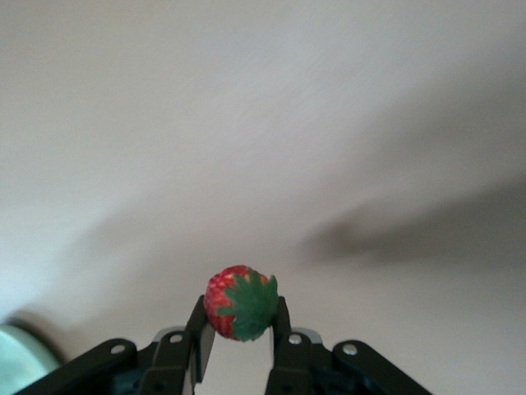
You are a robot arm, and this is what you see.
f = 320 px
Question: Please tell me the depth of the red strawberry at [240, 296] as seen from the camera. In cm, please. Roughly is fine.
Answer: 14 centimetres

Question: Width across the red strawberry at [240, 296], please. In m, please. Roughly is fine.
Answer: 0.03 metres

